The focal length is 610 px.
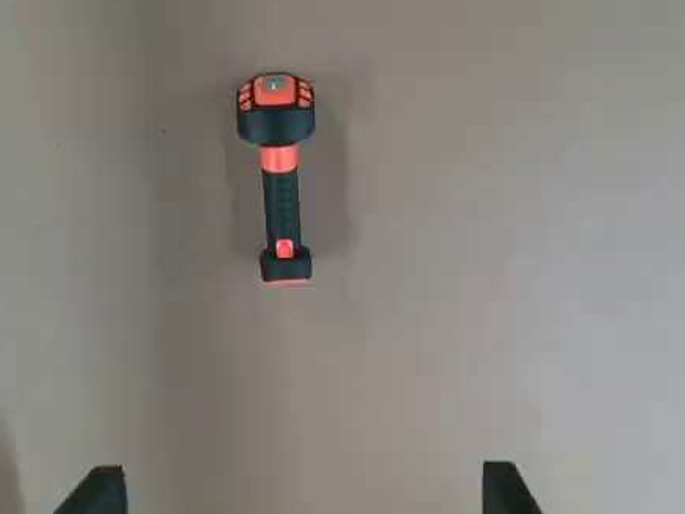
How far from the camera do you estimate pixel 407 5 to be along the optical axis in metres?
0.582

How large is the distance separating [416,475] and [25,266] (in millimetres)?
462

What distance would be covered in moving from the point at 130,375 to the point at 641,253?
0.553 metres

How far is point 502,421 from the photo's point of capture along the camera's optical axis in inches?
26.11

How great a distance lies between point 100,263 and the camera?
59.9 centimetres

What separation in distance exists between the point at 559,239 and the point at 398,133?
8.04 inches

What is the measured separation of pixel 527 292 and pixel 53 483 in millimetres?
537

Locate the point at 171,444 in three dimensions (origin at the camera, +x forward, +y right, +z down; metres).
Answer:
(0.635, -0.180, 0.197)

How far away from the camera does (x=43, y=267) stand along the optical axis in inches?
23.41

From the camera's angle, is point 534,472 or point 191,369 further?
point 534,472

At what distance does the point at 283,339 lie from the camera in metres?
0.627

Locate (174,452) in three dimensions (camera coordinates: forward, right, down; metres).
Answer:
(0.637, -0.177, 0.206)

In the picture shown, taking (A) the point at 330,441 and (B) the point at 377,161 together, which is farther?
(A) the point at 330,441

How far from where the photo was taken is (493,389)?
656 mm

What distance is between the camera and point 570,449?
67.6cm

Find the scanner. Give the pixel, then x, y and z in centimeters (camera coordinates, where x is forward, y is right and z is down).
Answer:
(276, 178), at (53.4, -5.8, -6.9)

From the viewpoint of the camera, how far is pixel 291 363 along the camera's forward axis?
632 millimetres
